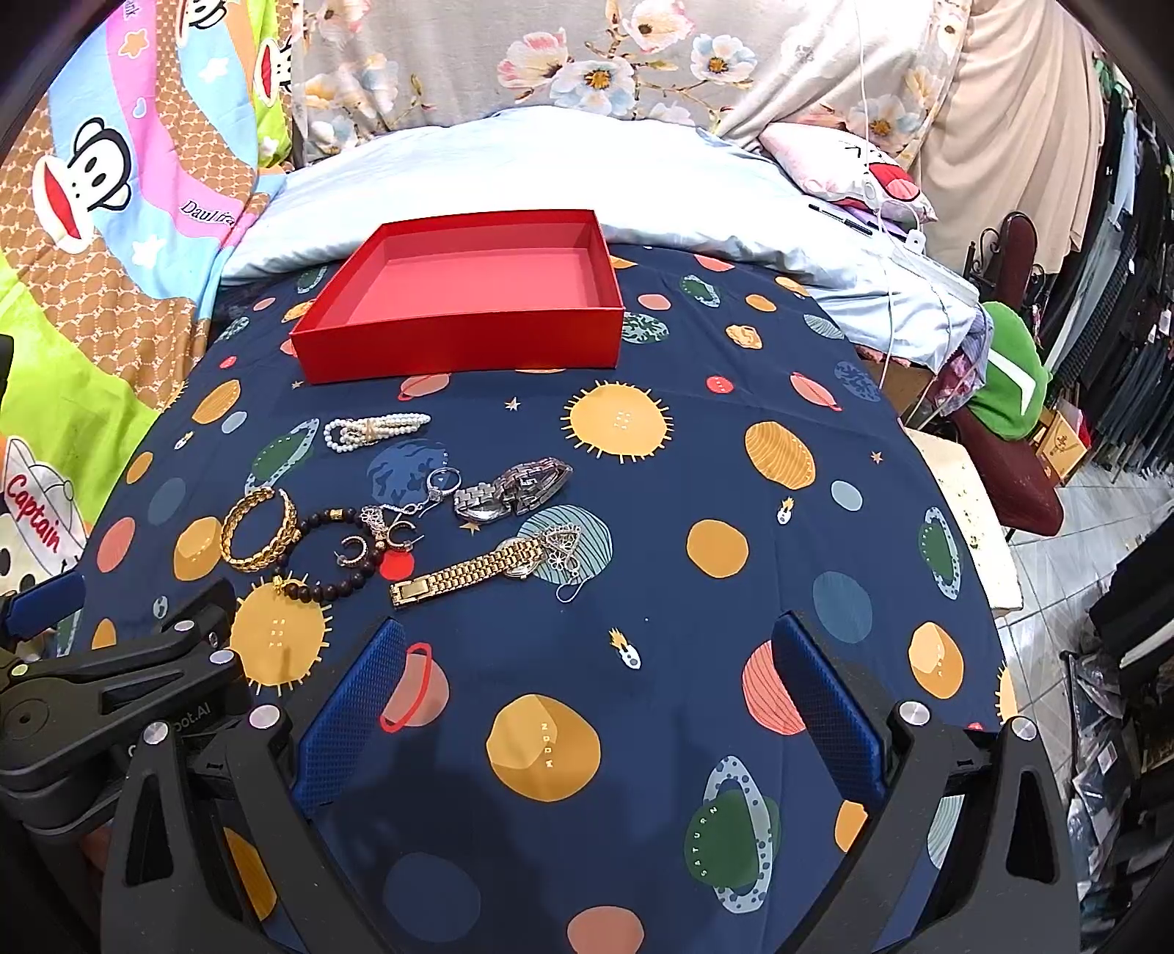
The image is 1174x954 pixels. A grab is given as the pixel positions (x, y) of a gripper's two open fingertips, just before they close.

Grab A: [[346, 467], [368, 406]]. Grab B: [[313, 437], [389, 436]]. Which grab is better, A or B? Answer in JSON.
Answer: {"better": "A", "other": "finger_hits_object"}

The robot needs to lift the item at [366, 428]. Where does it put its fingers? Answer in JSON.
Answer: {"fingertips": [[375, 450], [380, 412]]}

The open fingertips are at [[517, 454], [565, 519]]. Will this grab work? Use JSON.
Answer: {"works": true}

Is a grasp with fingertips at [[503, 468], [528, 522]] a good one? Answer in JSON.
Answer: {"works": true}

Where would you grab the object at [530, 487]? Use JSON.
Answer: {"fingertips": [[503, 452], [539, 539]]}

